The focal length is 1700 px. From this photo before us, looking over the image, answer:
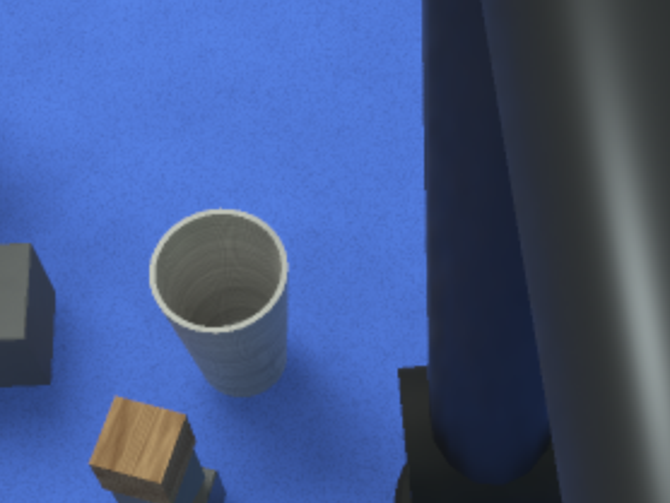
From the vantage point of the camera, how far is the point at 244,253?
91.8 cm

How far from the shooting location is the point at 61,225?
1.020 m

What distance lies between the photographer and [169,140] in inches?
41.01

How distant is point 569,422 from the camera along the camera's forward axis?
25.0 cm

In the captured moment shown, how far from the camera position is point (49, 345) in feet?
3.195

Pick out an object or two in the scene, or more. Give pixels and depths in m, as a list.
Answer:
- cup (225, 290): 0.950 m
- cube (143, 451): 0.821 m
